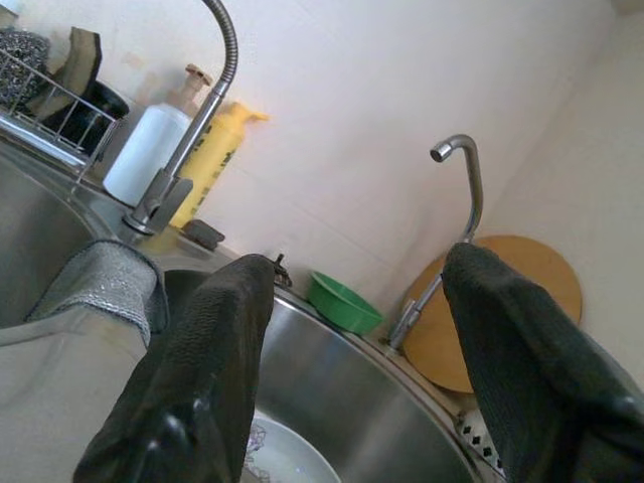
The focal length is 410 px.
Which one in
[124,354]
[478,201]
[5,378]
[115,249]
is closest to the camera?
[5,378]

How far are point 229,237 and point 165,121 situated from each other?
0.657 ft

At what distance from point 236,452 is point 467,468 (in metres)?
0.45

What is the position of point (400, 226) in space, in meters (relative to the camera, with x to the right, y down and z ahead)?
(0.143, -0.014, 0.740)

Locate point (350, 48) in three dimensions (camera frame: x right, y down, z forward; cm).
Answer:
(4.3, -28.1, 61.2)

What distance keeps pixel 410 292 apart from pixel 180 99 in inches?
20.17

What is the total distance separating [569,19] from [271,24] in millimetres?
635

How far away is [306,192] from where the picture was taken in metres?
0.65

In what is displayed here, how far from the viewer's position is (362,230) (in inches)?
27.98

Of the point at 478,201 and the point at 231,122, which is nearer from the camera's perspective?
the point at 231,122

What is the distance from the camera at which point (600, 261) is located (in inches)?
22.77

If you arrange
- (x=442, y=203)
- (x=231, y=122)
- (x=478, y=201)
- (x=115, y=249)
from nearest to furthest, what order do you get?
(x=115, y=249) < (x=231, y=122) < (x=478, y=201) < (x=442, y=203)

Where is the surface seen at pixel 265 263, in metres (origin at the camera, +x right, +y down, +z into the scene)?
(-0.014, 0.007, 0.098)

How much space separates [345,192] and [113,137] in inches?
13.79

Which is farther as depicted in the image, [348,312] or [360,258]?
[360,258]

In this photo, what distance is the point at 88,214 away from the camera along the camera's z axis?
414mm

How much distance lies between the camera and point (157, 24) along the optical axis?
0.51 metres

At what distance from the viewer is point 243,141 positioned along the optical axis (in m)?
0.59

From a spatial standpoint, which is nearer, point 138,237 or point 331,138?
point 138,237

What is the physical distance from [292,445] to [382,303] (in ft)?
1.17

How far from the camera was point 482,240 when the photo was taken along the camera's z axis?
0.75 m

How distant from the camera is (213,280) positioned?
8.0 centimetres

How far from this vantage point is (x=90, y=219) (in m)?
0.40
